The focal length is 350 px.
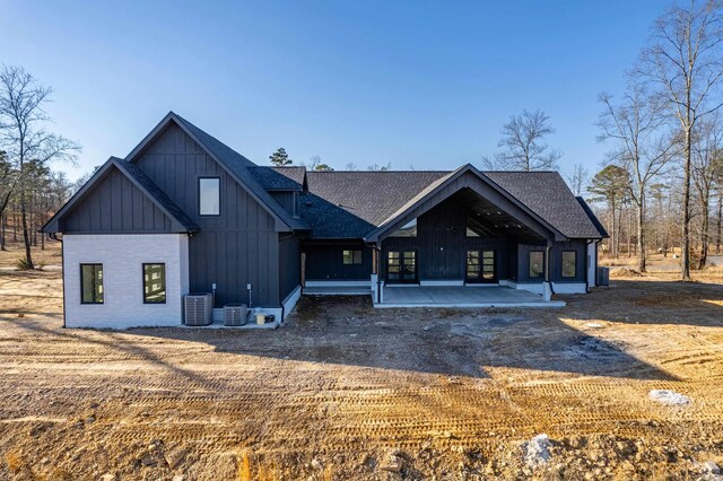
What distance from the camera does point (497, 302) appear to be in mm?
12828

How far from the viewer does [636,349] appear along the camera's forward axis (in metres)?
8.20

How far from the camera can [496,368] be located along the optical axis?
23.6 feet

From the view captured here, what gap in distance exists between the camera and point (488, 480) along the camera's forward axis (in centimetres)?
397

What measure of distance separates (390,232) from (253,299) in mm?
5167

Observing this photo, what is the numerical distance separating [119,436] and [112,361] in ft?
11.4

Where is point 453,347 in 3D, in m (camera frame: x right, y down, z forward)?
(2.21, 2.57, 8.47)

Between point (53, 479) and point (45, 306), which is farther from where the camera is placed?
point (45, 306)

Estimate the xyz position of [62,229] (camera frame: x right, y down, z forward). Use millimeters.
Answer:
(-8434, -303, 9945)

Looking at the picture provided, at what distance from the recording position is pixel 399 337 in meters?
9.27

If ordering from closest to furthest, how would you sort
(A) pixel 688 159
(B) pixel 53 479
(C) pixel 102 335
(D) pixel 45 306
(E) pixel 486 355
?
1. (B) pixel 53 479
2. (E) pixel 486 355
3. (C) pixel 102 335
4. (D) pixel 45 306
5. (A) pixel 688 159

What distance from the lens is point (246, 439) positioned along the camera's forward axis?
185 inches

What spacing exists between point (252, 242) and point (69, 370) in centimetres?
506

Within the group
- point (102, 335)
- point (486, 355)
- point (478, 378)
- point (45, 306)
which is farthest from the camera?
point (45, 306)

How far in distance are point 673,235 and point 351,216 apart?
1178 inches

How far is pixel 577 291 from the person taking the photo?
50.4 ft

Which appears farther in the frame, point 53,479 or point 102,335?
point 102,335

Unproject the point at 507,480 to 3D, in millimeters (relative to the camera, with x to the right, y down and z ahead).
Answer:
(1645, 2700, 3963)

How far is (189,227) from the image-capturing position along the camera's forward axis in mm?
10047

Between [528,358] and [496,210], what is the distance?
23.2 ft

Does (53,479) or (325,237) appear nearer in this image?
(53,479)

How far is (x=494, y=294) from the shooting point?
14250 mm

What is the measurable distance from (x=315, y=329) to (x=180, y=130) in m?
7.21
